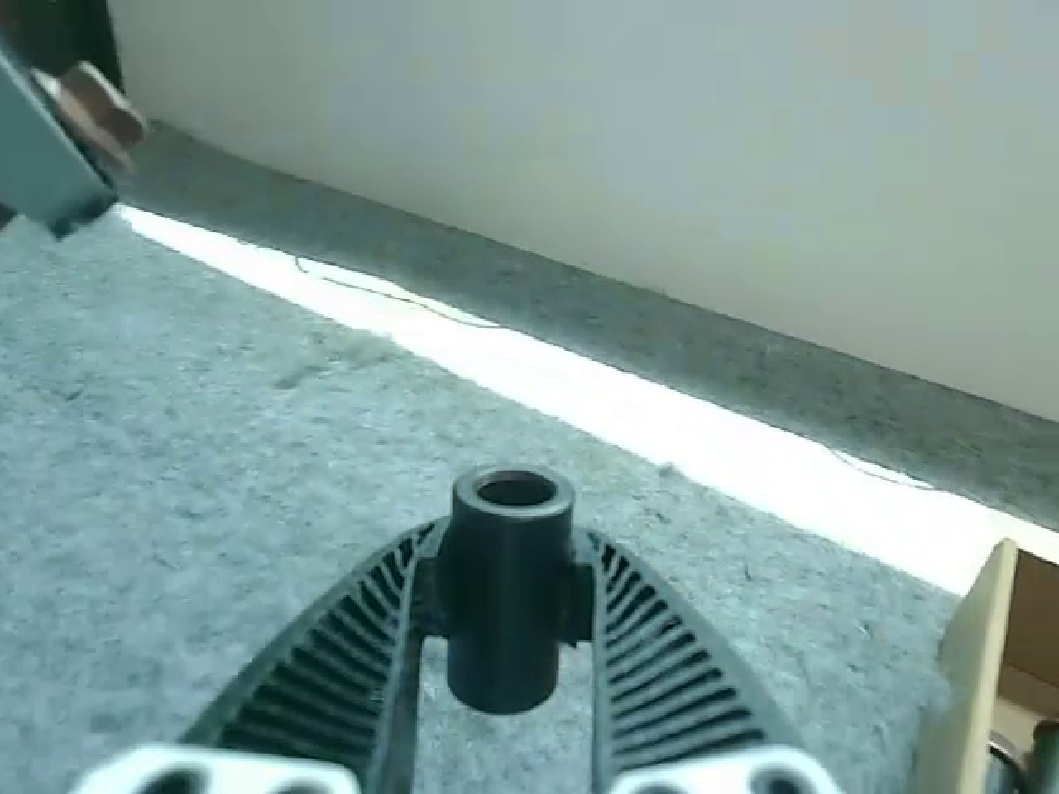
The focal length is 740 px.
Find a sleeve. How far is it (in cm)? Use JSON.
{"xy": [510, 597], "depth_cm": 11.1}
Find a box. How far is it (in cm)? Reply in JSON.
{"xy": [977, 697], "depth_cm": 19.8}
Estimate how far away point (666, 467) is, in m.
0.351
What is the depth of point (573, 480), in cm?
33.5
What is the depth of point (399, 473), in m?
0.327
